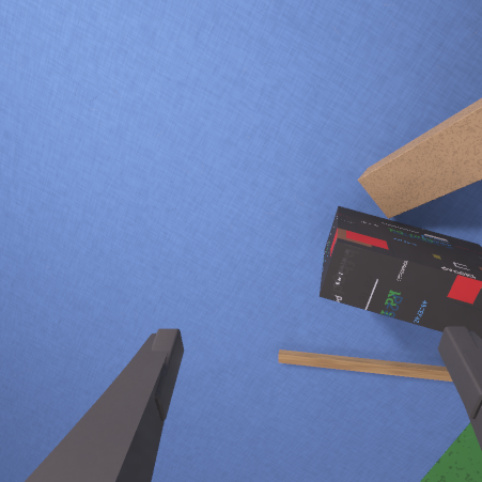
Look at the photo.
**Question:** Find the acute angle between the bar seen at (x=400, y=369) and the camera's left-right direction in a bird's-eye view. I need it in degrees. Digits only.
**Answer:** 2

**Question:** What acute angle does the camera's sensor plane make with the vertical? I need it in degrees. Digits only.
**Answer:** 65

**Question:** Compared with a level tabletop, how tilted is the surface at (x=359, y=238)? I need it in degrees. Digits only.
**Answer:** 90

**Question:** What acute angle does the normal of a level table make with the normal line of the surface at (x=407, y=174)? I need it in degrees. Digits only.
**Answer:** 37

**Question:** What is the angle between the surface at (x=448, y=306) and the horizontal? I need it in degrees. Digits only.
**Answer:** 0

